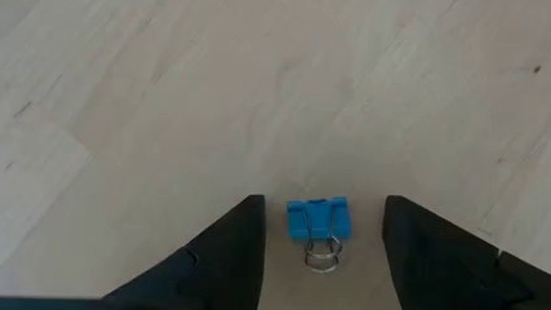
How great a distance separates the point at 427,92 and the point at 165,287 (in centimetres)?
8.6

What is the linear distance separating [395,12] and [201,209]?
78mm

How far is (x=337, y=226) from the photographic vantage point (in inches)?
3.96

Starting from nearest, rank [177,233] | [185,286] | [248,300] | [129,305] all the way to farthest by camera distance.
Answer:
1. [129,305]
2. [185,286]
3. [248,300]
4. [177,233]

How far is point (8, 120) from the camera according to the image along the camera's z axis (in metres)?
0.12

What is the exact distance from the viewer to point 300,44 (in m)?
0.12

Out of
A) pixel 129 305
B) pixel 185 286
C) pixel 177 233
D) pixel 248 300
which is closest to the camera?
pixel 129 305

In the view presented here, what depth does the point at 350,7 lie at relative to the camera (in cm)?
12.0

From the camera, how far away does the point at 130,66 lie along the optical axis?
0.12 meters

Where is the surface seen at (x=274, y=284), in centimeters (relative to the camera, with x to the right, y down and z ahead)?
(0.0, 3.2, 10.5)

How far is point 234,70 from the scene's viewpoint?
0.383ft

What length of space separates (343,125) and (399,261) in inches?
1.52

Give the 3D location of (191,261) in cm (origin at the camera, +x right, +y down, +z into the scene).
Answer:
(-1.4, 1.7, 6.9)

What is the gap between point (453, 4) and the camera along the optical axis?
0.12 meters

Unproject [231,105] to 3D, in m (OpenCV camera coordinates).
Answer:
(-0.012, -0.014, 0.115)

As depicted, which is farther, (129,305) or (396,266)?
(396,266)

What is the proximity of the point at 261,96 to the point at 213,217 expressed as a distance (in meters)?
0.04

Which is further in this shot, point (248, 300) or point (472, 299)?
point (248, 300)

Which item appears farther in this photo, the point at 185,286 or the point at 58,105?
the point at 58,105

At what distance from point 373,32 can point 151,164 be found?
72mm

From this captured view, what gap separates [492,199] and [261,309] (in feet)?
0.21

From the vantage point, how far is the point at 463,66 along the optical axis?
0.377ft

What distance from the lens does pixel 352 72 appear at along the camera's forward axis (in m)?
0.12
